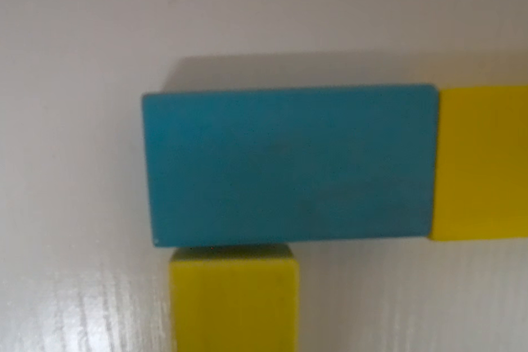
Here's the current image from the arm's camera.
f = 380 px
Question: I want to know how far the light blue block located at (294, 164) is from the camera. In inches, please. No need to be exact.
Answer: 3 in.

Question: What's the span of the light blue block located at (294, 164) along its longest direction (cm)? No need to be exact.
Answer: 6 cm.

